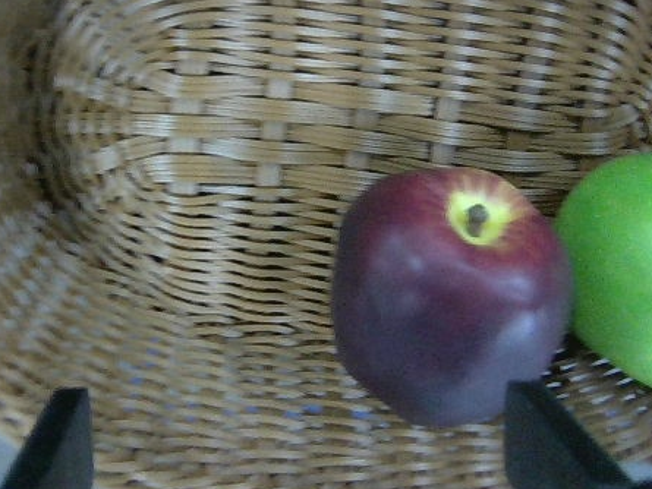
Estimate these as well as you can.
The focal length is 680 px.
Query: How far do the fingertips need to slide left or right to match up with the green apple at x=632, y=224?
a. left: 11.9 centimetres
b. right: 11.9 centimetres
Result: b. right: 11.9 centimetres
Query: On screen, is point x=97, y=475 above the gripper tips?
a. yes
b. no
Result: b. no
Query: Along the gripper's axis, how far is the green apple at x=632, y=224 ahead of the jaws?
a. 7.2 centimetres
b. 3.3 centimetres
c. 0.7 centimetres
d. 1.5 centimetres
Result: a. 7.2 centimetres
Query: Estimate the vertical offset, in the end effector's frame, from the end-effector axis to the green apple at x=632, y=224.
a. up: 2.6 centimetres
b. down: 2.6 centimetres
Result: a. up: 2.6 centimetres
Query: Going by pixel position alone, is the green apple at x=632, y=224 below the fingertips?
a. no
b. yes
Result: a. no
